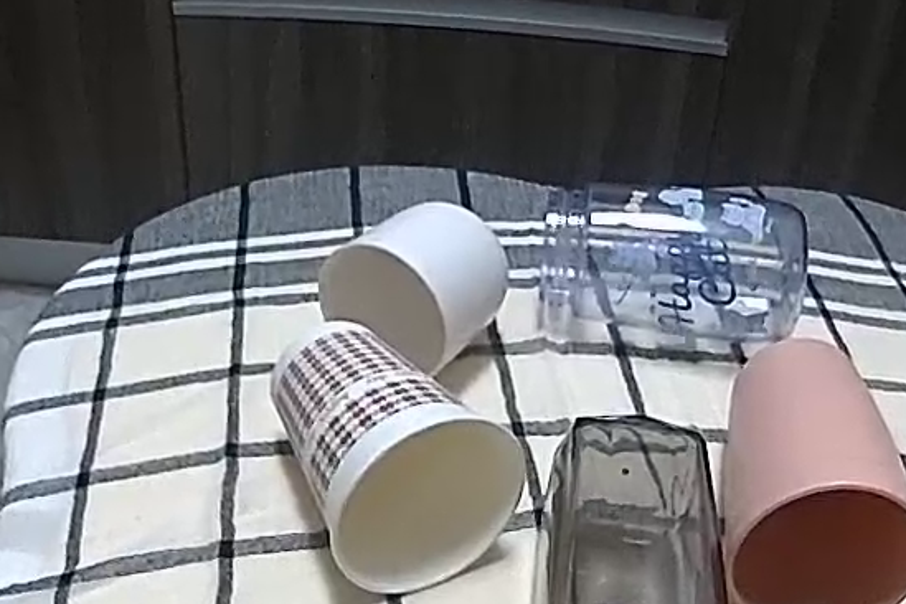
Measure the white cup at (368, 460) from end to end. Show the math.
Actual size: about 10.1 cm
Opposite edges: (272, 392), (487, 546)
Apparent size = sqrt((487 - 272)^2 + (546 - 392)^2) = 264 px
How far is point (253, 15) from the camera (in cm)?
105.1
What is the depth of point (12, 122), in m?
1.182
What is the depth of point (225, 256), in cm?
53.8
